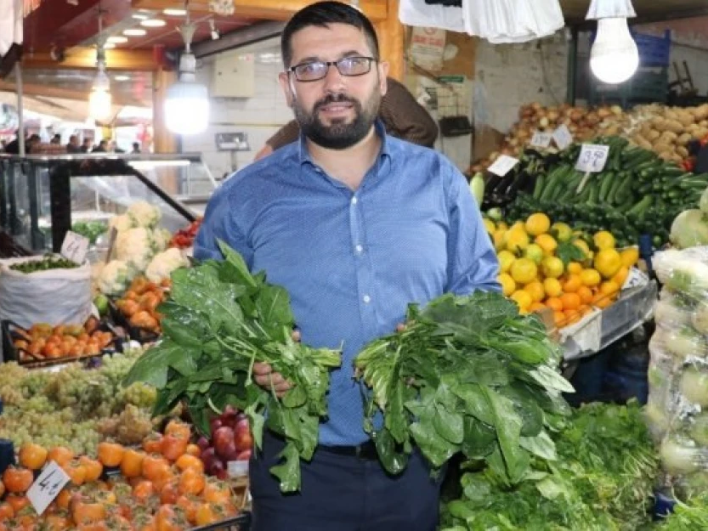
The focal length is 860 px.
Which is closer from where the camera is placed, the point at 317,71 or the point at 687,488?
the point at 317,71

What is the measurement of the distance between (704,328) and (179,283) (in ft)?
5.53

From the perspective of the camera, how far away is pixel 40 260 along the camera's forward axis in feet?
19.4

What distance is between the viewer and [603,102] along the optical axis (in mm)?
8293

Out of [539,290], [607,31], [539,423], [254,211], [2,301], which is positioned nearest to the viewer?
[539,423]

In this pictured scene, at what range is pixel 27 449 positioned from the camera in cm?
363

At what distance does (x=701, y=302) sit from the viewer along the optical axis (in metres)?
2.77

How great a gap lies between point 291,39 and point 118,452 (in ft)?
6.93

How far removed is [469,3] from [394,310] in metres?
2.34

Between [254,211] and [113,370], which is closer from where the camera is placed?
[254,211]

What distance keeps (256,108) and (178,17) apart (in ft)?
12.8

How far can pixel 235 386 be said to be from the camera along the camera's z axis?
228 cm

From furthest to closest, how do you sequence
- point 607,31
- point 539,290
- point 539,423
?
1. point 539,290
2. point 607,31
3. point 539,423

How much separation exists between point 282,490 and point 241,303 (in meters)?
0.49

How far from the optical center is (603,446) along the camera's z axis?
10.0 feet

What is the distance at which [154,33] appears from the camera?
11.9m

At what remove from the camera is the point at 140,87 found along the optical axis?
1625 centimetres

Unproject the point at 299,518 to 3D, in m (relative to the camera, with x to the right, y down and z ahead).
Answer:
(-0.16, 0.73, 2.47)

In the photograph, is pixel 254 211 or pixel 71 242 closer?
pixel 254 211

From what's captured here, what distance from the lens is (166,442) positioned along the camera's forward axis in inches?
151

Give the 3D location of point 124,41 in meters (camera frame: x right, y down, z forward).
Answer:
(-3.37, -3.29, 12.72)

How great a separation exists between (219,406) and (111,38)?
11.1 m

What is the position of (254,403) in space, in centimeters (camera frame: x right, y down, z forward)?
(-25, 35, 218)
